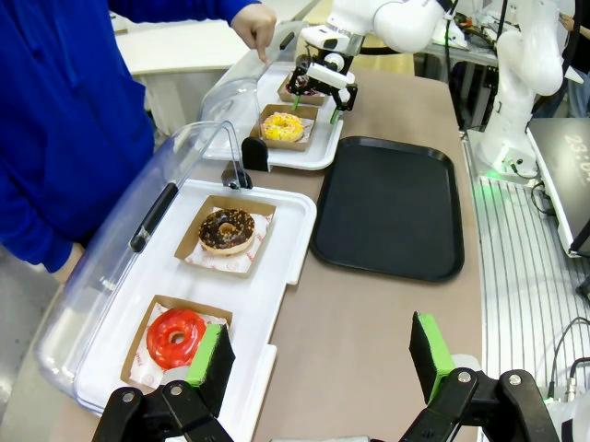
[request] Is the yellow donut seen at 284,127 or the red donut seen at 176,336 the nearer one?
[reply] the red donut
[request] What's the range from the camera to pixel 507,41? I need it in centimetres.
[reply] 59.7 centimetres
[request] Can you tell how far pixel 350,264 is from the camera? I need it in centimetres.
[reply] 51.9 centimetres
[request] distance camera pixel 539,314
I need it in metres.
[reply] 0.553 metres
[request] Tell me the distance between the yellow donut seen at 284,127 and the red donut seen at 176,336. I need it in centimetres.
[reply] 49.8 centimetres
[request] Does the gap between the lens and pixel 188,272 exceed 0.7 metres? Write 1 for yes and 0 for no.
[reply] 0
